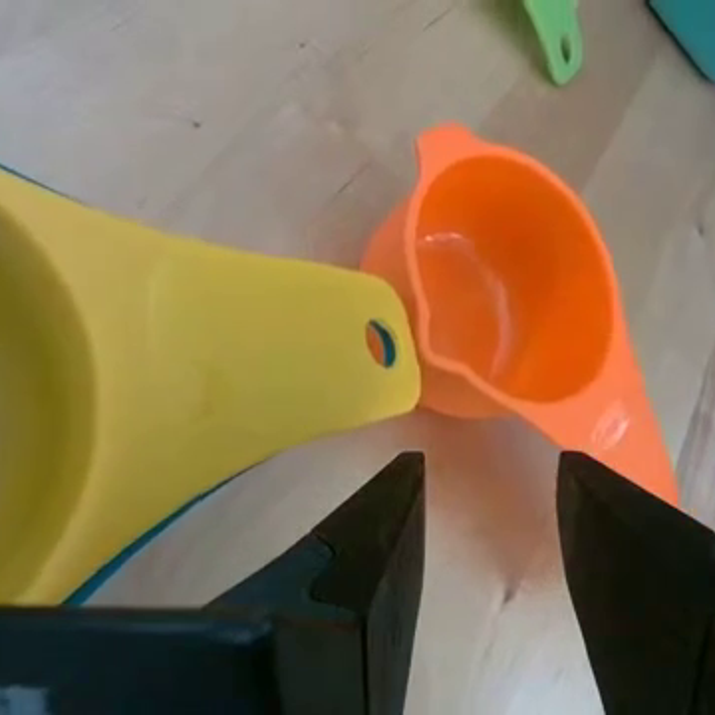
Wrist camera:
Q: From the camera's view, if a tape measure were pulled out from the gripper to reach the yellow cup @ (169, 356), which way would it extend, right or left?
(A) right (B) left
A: B
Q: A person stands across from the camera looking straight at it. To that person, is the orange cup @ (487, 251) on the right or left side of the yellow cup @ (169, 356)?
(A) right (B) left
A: B
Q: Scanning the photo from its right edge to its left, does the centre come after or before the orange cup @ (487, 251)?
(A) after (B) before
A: A
